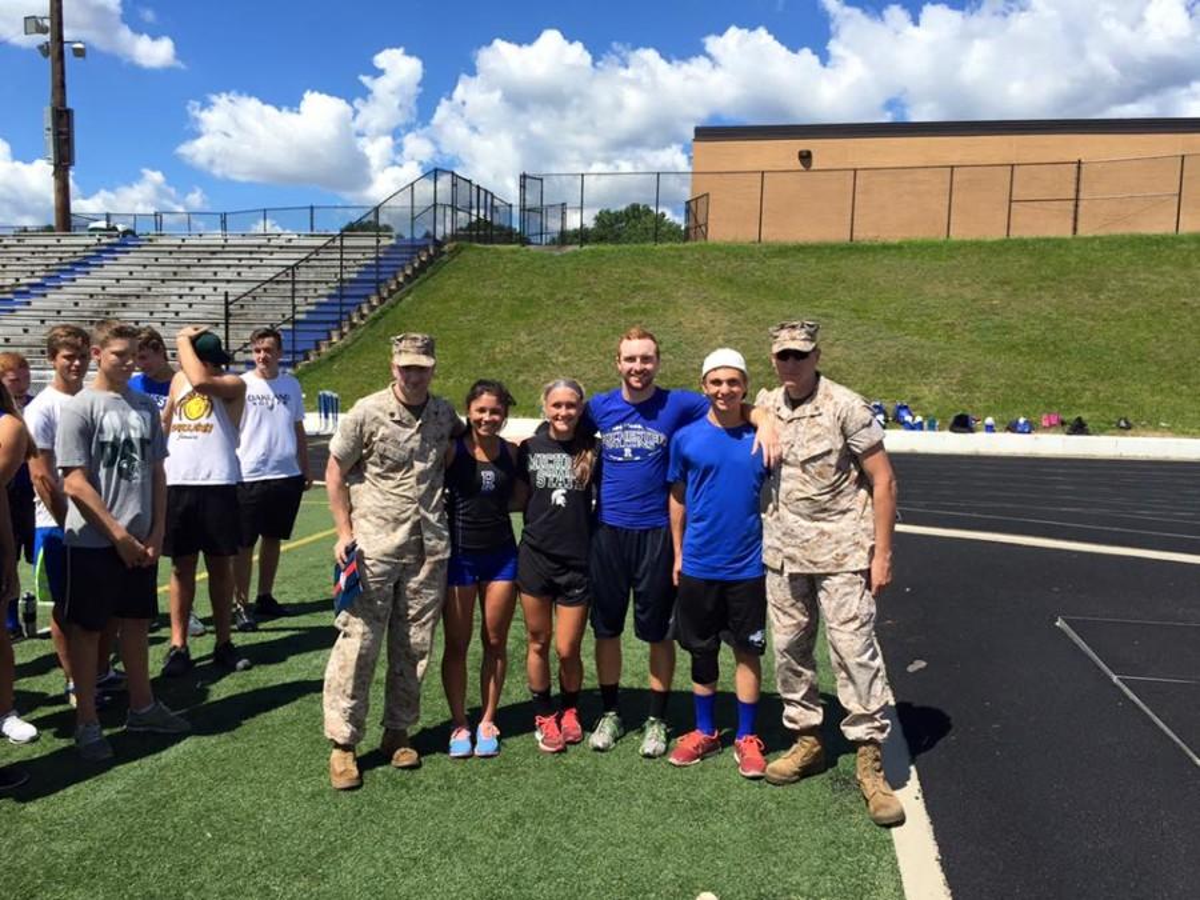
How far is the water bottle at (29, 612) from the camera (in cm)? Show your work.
Edges: (28, 592), (28, 637)
Physical size ≈ 29.1 cm
Size in pixels = 637 - 592 = 45 px
Focal length ≈ 820 px
Distance from the camera = focal length × physical size / size in pixels = 820 × 29.1 / 45 = 530.3 cm
